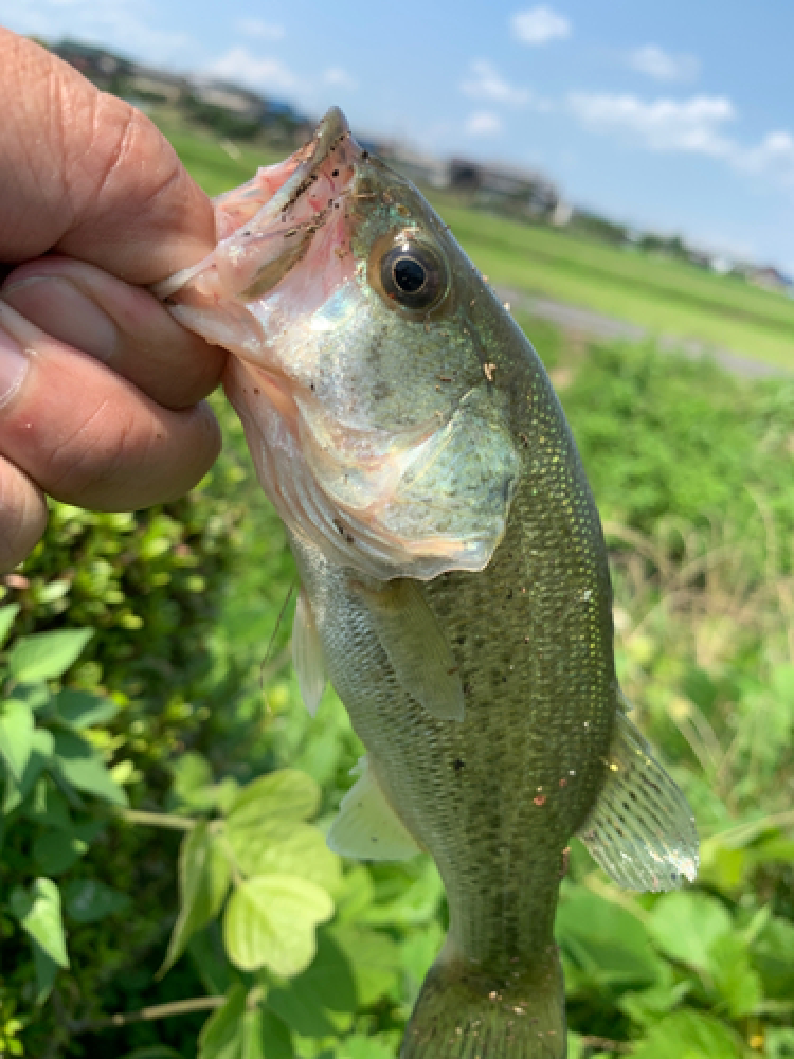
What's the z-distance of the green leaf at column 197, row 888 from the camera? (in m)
0.263
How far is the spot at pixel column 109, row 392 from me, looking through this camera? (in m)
0.196
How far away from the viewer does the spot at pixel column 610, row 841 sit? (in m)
0.244
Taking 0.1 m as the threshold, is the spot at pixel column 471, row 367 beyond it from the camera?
Yes
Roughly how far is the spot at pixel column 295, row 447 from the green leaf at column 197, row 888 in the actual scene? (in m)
0.129
